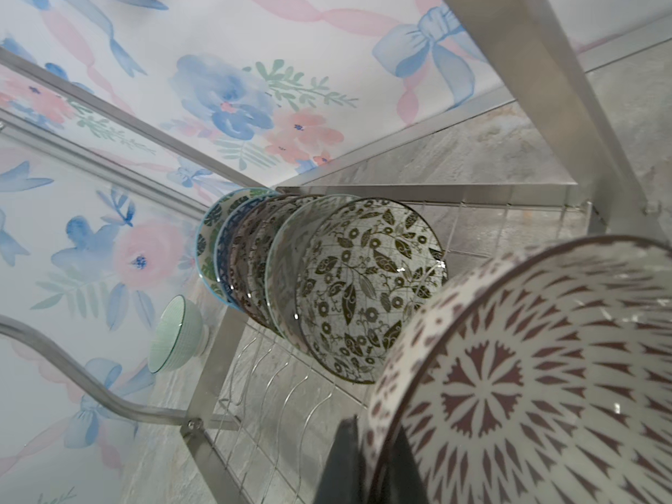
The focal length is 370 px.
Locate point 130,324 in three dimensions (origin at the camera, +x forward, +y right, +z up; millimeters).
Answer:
(797, -407, -132)

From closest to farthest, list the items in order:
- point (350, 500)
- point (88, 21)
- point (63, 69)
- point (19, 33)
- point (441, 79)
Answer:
point (350, 500) → point (441, 79) → point (88, 21) → point (19, 33) → point (63, 69)

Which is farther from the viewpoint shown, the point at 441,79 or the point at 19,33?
the point at 19,33

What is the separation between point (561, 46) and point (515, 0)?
0.091 ft

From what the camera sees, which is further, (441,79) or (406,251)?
(441,79)

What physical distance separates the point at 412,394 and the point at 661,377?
0.10 metres

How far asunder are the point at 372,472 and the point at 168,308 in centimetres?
64.6

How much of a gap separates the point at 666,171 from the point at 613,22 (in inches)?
5.66

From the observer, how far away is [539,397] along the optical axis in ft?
0.40

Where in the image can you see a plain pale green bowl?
(174, 334)

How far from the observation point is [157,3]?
389mm

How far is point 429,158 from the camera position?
14.87 inches

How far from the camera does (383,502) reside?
68mm

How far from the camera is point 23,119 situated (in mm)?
687

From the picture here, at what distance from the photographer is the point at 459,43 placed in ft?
1.09

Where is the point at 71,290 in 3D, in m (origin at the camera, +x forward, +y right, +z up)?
(0.741, -0.484, -0.062)

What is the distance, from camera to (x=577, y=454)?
120mm

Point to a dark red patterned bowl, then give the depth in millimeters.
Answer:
[557,396], 121 millimeters

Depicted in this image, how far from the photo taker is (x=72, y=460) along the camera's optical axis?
2.365 feet
